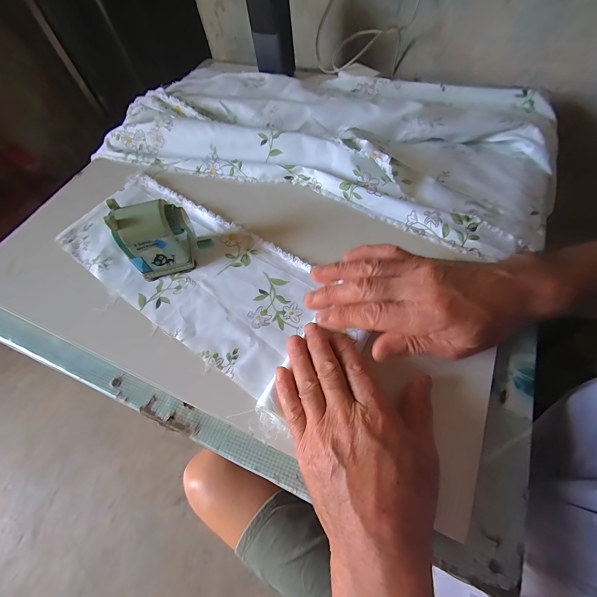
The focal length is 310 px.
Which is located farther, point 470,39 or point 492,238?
point 470,39

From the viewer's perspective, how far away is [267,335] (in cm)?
30.6

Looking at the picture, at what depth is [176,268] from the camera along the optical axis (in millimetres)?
352

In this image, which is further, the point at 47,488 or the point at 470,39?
the point at 47,488

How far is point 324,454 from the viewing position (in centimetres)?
21.1

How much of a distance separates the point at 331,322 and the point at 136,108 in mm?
541

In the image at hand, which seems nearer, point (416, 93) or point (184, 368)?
point (184, 368)

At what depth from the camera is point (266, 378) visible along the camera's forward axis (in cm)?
28.5

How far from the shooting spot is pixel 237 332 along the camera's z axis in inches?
12.21

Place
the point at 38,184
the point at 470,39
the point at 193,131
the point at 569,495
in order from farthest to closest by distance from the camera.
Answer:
the point at 38,184, the point at 470,39, the point at 193,131, the point at 569,495

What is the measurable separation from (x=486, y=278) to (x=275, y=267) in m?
0.204

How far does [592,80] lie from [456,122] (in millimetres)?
328

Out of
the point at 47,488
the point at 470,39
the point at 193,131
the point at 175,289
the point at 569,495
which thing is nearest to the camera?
the point at 569,495

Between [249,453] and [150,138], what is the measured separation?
1.577 ft

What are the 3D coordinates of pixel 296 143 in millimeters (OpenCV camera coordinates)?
(-3, -207, 413)

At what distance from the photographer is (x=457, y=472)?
0.787 feet

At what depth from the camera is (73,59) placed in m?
1.237

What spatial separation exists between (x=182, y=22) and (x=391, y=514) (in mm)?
1966

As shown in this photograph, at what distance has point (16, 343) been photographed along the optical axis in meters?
0.348

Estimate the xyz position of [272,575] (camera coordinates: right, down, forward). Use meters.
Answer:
(-0.030, 0.319, 0.357)

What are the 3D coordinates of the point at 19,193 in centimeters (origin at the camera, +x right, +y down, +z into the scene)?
(-107.3, -40.6, 118.9)

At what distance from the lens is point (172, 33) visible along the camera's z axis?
145.3 centimetres

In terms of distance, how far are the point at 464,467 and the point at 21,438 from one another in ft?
3.973
